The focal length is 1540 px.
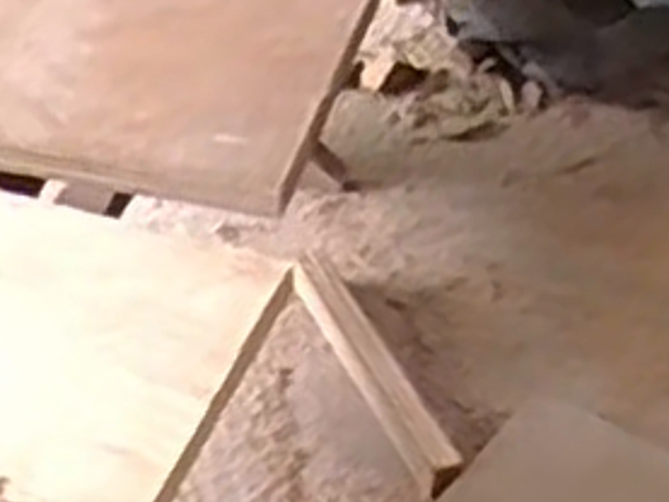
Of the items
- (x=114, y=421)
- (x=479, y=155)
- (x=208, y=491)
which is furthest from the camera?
(x=479, y=155)

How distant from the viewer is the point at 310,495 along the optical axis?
0.803 meters

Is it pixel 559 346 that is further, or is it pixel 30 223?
pixel 559 346

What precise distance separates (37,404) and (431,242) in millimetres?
401

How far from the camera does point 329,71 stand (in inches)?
28.14

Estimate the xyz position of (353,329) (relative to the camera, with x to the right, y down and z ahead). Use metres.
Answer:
(0.010, 0.044, 0.858)

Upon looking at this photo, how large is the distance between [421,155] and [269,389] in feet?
0.700

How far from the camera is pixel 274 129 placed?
0.686 metres

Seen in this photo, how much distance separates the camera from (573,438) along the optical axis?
799 millimetres

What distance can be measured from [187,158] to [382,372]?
214 mm

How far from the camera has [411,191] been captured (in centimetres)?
96.8

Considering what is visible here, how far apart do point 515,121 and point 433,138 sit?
5.9 cm

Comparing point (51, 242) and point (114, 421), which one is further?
point (51, 242)

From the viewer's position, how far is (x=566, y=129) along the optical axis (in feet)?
3.349

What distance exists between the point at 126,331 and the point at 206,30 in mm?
191

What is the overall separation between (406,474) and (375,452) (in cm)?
2.3

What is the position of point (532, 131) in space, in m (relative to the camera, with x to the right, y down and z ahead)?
(0.129, -0.078, 1.019)

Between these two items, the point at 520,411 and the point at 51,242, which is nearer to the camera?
the point at 51,242

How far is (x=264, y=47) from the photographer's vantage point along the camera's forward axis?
2.374 feet

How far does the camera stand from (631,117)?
3.329 ft

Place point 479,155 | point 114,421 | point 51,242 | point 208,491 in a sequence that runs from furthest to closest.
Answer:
point 479,155 > point 208,491 > point 51,242 > point 114,421

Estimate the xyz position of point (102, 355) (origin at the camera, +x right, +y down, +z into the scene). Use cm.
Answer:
(-9.2, 4.1, 60.1)

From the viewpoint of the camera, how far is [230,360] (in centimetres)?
60.1
